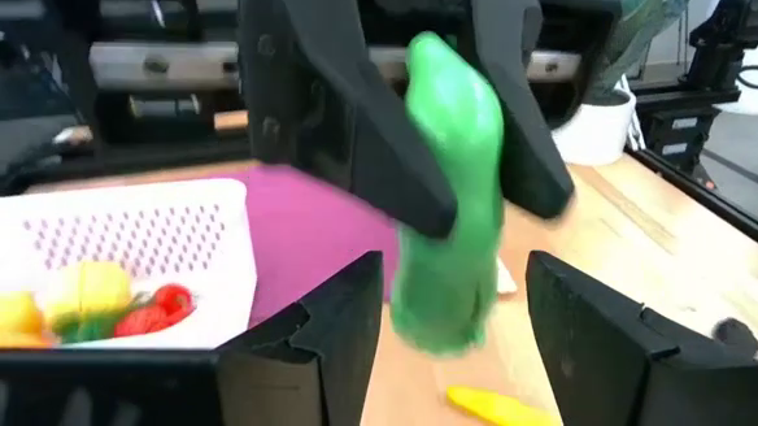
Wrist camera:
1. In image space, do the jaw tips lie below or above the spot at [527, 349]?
Above
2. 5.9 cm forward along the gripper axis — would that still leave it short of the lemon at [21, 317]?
Yes
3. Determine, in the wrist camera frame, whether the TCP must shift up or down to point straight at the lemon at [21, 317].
down
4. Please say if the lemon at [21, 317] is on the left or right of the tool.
left
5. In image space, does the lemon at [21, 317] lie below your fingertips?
Yes
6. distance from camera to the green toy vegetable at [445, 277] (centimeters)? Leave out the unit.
10.2
